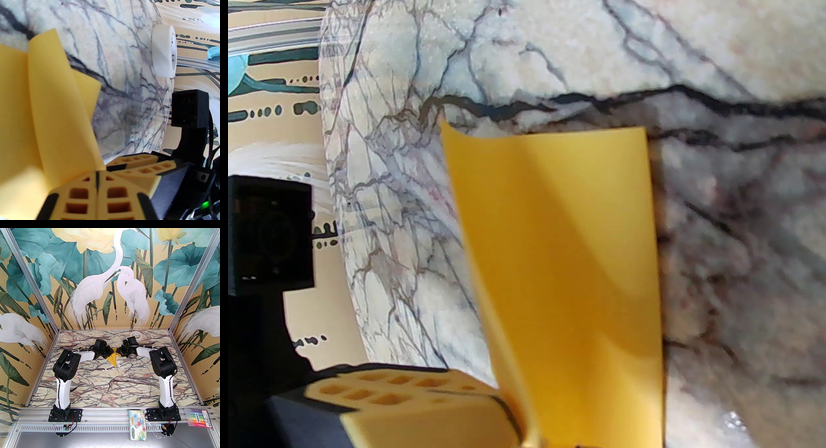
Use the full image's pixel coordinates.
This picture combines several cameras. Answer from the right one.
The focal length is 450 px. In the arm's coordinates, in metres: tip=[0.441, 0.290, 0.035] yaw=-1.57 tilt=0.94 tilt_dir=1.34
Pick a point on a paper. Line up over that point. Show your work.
Paper: pixel (575, 264)
Where the gripper would land: (657, 380)
Offset right in the image: about -0.032 m
Offset up in the image: about 0.023 m
Image right, in the arm's axes = (cos(yaw), sin(yaw)) = (cos(-1.57), sin(-1.57)) = (0.001, -1.000)
Image up, in the arm's axes = (-sin(yaw), cos(yaw)) = (1.000, 0.001)
Move = offset right * image right + offset up * image up = -0.032 * (0.001, -1.000) + 0.023 * (1.000, 0.001) = (0.023, 0.032) m
Target = tip + move = (0.441, 0.290) + (0.023, 0.032) = (0.464, 0.322) m
Distance to move = sqrt(0.023^2 + 0.032^2) = 0.039 m
Lined up to begin with (within 0.02 m)? 0.039 >= 0.02, so no
